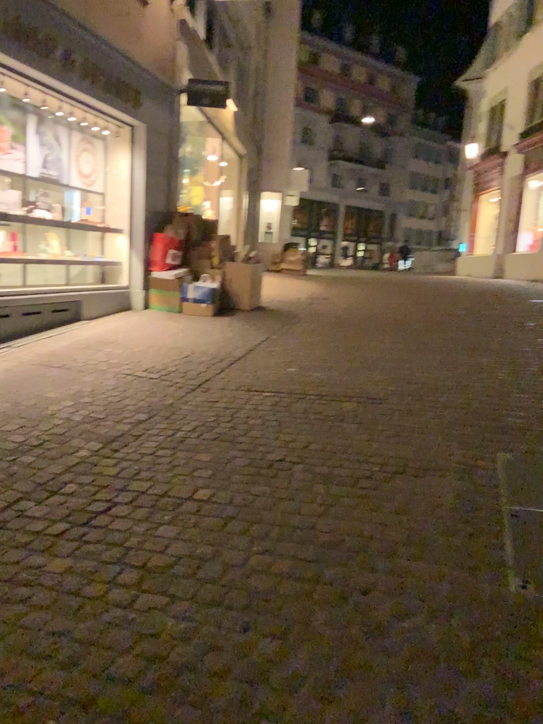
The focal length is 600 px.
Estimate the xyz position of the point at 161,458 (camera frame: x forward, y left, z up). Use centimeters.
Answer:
(321, 58, -56)

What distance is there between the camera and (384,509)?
2.61 m

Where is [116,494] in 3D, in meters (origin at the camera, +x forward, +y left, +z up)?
(2.81, 0.72, -0.66)

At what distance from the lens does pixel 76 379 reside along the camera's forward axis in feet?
14.8

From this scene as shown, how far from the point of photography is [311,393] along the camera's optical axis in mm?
4297

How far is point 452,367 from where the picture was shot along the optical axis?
4.89 m

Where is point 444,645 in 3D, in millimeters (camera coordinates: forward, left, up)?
(1787, -515, -863)

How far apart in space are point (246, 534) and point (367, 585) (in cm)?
56

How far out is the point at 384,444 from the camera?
3.35 m

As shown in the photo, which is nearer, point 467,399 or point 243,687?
point 243,687

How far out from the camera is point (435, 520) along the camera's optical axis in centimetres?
251

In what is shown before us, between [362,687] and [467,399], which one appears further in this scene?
[467,399]

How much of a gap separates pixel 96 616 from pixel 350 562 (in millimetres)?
907

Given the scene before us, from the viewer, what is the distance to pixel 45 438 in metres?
3.46

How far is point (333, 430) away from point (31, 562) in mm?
1861

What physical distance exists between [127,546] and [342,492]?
993 millimetres

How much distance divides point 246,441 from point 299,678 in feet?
5.97

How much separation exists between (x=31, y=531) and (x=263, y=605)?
110 centimetres

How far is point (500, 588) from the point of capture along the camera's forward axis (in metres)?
2.05

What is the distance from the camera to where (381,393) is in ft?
14.0
